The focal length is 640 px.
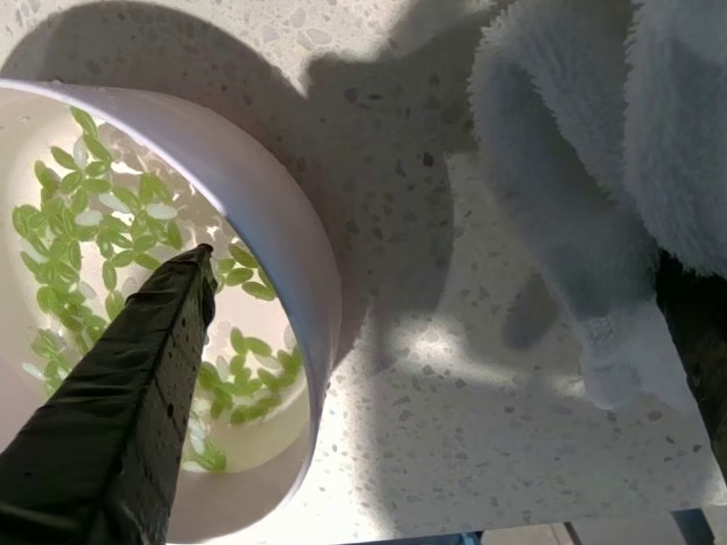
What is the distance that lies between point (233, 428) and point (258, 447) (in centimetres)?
1.1

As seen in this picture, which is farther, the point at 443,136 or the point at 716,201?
the point at 443,136

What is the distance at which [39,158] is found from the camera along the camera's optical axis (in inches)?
6.70

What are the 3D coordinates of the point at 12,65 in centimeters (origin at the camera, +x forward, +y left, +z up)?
(17.6, 9.3, 5.5)

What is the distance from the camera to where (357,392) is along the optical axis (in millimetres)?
191

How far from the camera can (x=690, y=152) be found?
96 millimetres

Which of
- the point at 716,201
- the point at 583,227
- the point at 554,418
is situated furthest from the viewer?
the point at 554,418

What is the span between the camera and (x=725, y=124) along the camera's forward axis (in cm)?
9.2

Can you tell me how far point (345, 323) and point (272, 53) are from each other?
7.3 cm

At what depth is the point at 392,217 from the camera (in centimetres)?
16.1

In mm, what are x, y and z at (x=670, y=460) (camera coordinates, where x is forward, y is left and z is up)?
(167, -83, -51)

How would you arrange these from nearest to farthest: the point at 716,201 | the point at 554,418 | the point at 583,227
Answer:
the point at 716,201 < the point at 583,227 < the point at 554,418

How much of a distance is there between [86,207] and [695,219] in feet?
0.48

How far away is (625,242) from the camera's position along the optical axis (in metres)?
0.13

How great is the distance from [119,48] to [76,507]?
0.13 metres

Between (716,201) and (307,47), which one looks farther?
(307,47)

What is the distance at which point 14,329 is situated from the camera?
194 mm

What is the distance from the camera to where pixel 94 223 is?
0.17m

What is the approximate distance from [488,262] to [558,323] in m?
0.02

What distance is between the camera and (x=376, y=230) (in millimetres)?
165

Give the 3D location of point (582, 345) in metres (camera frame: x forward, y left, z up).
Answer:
(0.147, -0.051, -0.017)
